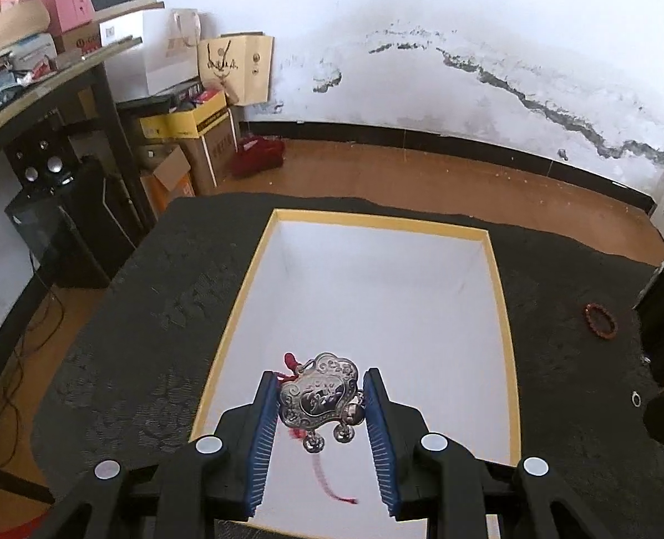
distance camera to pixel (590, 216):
52.0 inches
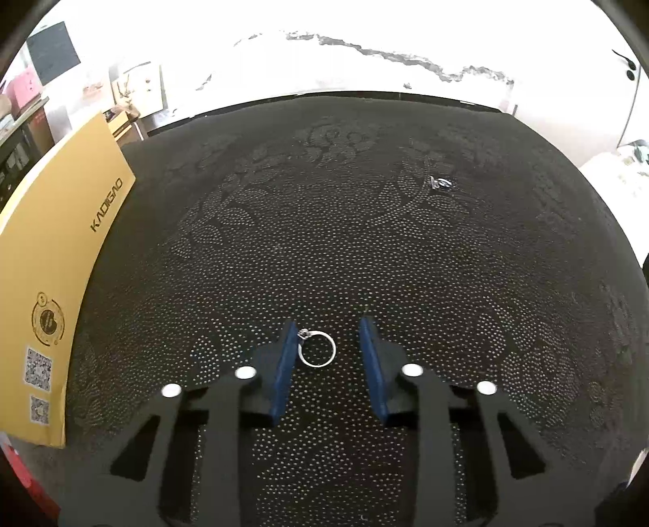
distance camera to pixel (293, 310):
5.3 inches
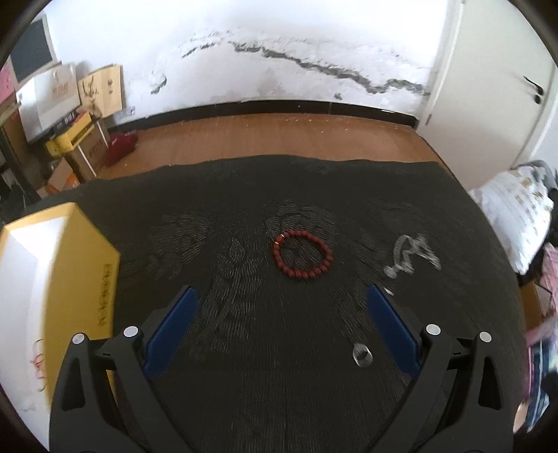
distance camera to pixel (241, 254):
9.5 inches
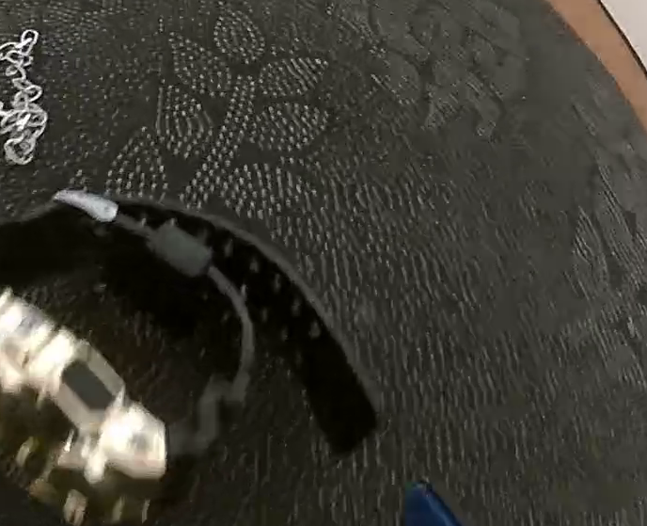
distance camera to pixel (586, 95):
9.3 inches
